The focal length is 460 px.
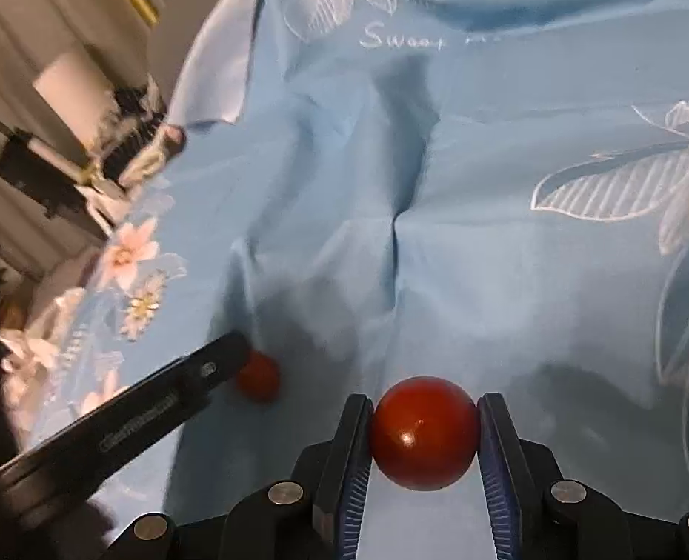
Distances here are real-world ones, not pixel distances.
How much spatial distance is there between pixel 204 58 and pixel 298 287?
0.410 meters

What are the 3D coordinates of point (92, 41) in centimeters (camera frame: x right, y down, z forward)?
(-70.9, -63.0, 98.1)

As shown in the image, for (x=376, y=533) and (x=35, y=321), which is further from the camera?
(x=35, y=321)

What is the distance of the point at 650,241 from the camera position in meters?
0.175

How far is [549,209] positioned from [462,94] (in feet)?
0.593

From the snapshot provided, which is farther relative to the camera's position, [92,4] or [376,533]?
[92,4]

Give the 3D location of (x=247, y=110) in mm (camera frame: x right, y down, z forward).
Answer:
(-132, -218, 559)

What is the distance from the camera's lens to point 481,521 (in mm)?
162

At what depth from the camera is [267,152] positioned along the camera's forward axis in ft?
1.432

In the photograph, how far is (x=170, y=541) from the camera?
0.215 feet

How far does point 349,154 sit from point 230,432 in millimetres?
198

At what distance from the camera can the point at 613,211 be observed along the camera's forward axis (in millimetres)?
186

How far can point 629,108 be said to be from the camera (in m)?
0.243

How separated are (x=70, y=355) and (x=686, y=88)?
59.5cm

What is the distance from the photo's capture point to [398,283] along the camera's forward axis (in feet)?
0.826

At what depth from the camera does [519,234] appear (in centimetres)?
20.9

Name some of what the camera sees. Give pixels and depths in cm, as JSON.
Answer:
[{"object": "cherry tomato", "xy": [424, 434], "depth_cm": 10.1}]

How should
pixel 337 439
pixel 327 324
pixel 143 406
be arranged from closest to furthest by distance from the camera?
pixel 337 439 < pixel 143 406 < pixel 327 324
